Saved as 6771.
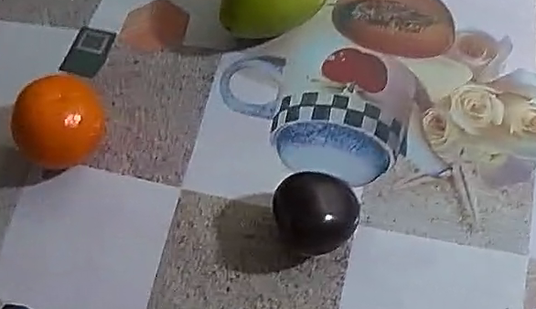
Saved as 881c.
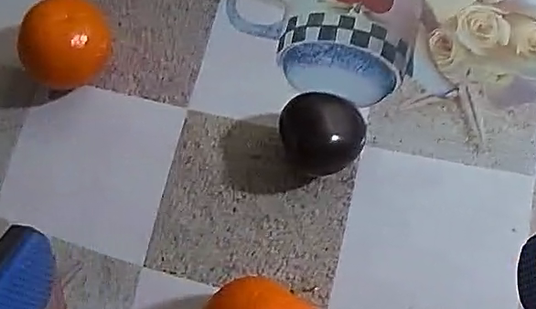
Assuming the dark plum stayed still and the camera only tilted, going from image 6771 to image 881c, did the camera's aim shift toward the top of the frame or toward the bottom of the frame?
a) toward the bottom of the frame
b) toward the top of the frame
a
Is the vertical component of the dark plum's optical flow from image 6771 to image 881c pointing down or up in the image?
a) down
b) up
b
